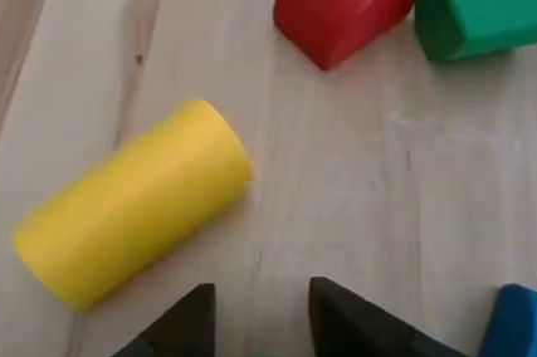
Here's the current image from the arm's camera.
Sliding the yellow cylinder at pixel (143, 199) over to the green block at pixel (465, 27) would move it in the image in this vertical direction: up.
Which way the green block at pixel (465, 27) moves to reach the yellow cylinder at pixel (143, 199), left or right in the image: left.
